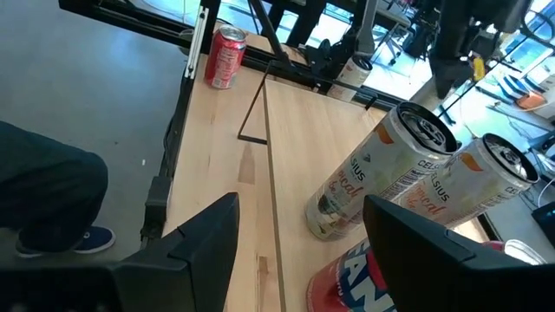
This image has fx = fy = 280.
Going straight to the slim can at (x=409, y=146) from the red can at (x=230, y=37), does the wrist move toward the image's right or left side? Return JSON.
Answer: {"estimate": "right"}
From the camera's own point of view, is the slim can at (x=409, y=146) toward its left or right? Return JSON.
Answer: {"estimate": "right"}
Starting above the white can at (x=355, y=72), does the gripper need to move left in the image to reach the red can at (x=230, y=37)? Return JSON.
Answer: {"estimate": "yes"}
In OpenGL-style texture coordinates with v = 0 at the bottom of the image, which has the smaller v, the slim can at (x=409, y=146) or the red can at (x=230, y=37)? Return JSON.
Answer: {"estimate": "the slim can"}
